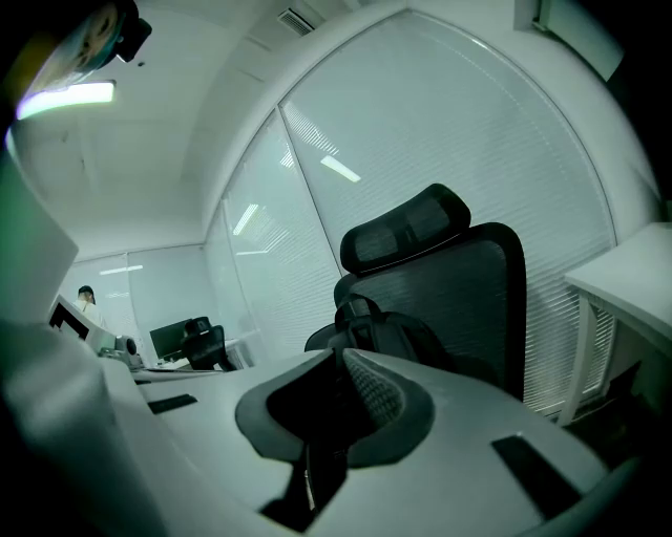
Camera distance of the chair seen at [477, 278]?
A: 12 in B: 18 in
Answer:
A
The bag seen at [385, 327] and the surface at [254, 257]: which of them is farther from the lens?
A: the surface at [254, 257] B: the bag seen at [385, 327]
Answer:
A
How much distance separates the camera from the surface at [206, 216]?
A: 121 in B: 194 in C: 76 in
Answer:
C
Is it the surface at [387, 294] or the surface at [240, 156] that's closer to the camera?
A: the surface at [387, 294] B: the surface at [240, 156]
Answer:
A
